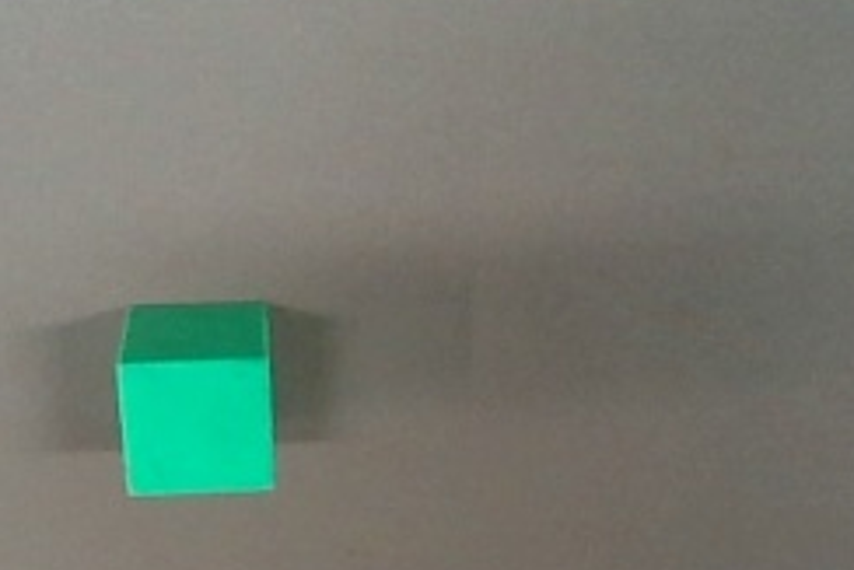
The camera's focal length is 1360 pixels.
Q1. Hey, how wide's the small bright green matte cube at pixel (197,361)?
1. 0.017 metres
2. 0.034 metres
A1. 2

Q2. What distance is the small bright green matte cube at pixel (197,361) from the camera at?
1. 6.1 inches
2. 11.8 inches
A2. 2

